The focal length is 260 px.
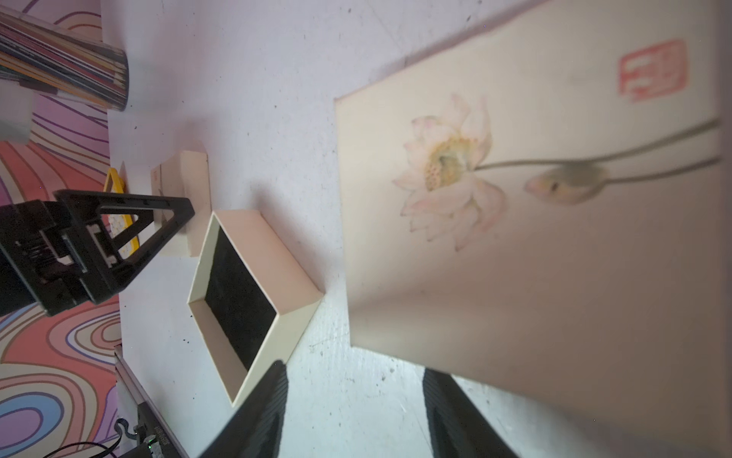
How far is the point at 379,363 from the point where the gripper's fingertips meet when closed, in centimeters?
4.6

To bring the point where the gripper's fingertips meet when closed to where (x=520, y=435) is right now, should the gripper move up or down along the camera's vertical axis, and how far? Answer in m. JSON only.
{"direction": "down", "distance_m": 0.024}

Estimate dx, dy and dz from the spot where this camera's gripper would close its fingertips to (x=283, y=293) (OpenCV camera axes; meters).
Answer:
(-0.041, -0.017, 0.048)

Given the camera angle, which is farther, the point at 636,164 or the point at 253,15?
the point at 253,15

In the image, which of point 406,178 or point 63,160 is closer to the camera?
point 406,178

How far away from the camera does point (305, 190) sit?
0.534 ft

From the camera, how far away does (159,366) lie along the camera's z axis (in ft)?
1.174

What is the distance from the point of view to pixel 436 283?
0.079 m

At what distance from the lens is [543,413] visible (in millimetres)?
94

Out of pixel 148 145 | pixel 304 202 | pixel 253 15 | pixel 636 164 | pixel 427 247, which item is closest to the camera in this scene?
pixel 636 164

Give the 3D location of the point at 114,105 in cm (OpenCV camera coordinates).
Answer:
(-36.2, -17.3, 38.6)

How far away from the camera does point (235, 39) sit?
7.99 inches

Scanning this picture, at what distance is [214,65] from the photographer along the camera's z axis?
0.225 meters

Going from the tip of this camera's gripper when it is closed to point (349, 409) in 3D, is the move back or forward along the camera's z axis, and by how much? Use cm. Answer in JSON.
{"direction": "forward", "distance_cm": 5.5}

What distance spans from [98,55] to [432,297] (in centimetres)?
52.3

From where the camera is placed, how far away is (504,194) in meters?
0.068

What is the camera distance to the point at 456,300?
2.98 inches

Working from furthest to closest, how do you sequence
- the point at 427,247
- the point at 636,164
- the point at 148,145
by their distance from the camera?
the point at 148,145 → the point at 427,247 → the point at 636,164

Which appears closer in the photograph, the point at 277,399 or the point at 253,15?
the point at 277,399

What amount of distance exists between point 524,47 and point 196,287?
0.228 m

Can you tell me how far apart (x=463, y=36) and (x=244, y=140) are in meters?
0.164

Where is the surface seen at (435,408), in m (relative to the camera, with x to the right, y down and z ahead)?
(0.026, 0.054, 0.082)

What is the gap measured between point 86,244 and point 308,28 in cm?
18.7

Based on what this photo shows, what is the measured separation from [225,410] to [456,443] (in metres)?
0.256

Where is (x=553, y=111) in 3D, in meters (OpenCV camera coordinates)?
(0.048, -0.026, 0.062)

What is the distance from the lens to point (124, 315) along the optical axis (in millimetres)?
458

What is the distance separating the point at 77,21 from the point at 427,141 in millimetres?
715
